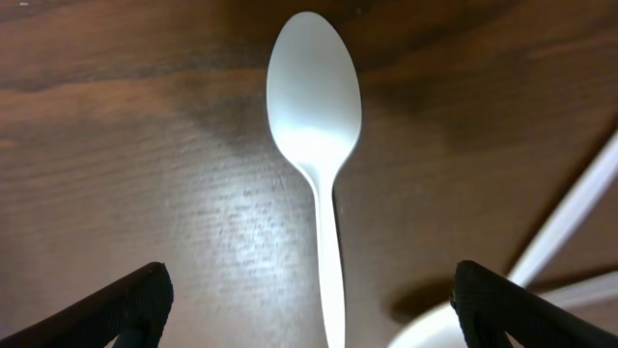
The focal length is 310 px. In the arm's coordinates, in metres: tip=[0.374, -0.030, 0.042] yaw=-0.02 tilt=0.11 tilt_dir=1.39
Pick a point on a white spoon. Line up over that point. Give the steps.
White spoon: pixel (312, 82)
Spot straight below the gripper: (304, 212)
Gap right in the picture ≈ 0.003 m
Gap up in the picture ≈ 0.057 m
Picture right, in the arm's axes = (cos(yaw), sin(yaw)) = (cos(-0.02), sin(-0.02)) = (1.000, -0.020)
Picture up, in the arm's axes = (-sin(yaw), cos(yaw)) = (0.020, 1.000)
Move = gap right × picture right + gap up × picture up = 0.003 × (1.000, -0.020) + 0.057 × (0.020, 1.000) = (0.004, 0.057) m
Target = tip + move = (0.374, -0.030) + (0.004, 0.057) = (0.378, 0.027) m
Distance to move = √(0.004² + 0.057²) = 0.057 m
Lined up before the move (within 0.02 m)? 0.057 ≥ 0.02, so no
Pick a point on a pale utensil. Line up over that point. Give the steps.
Pale utensil: pixel (435, 332)
Spot straight below the gripper: (304, 212)
Gap right in the picture ≈ 0.069 m
Gap up in the picture ≈ -0.071 m
Picture right, in the arm's axes = (cos(yaw), sin(yaw)) = (cos(-0.02), sin(-0.02)) = (1.000, -0.020)
Picture up, in the arm's axes = (-sin(yaw), cos(yaw)) = (0.020, 1.000)
Move = gap right × picture right + gap up × picture up = 0.069 × (1.000, -0.020) + (-0.071) × (0.020, 1.000) = (0.068, -0.072) m
Target = tip + move = (0.374, -0.030) + (0.068, -0.072) = (0.442, -0.102) m
Distance to move = √(0.068² + (-0.072)²) = 0.099 m
Lined up before the move (within 0.02 m)? 0.099 ≥ 0.02, so no
